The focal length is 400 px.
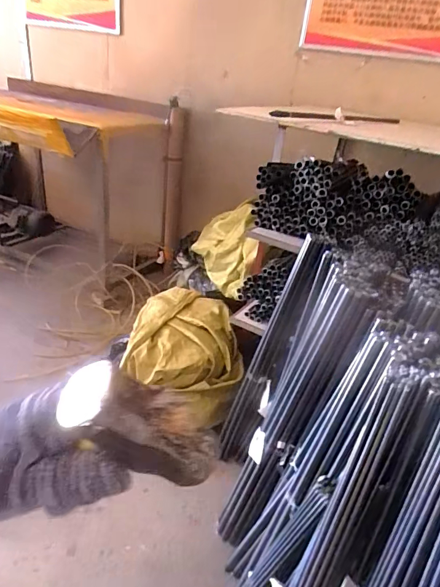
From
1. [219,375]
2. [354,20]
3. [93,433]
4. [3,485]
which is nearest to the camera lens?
[93,433]

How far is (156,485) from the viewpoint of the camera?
1.357 meters

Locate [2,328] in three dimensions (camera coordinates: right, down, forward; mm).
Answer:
(-1127, 183, 2100)

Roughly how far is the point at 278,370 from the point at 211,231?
0.863 metres

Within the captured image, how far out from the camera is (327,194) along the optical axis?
117.3 cm

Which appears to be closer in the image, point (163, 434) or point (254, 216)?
point (163, 434)

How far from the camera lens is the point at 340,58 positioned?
1.762 meters

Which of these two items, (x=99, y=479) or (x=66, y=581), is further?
(x=66, y=581)

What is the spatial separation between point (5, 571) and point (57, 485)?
1.198m

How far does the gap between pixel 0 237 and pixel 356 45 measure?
2.204 metres

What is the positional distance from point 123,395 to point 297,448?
3.235 feet

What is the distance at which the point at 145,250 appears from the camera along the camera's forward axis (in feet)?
7.996

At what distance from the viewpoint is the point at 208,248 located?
1886 millimetres

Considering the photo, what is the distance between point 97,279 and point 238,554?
1620mm

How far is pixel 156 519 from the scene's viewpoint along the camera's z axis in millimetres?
1282

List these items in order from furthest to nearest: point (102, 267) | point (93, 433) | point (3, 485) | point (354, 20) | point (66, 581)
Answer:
point (102, 267)
point (354, 20)
point (66, 581)
point (3, 485)
point (93, 433)

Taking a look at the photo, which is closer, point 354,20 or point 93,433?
point 93,433

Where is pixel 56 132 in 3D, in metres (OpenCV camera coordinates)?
(-0.679, -0.667, 1.679)

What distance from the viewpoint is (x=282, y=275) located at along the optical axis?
1406 millimetres

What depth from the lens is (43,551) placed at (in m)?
1.164

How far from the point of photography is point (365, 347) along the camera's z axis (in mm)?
940

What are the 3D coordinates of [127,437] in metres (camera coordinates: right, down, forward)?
(-0.046, 0.072, 0.203)

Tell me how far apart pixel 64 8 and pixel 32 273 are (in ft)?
4.751
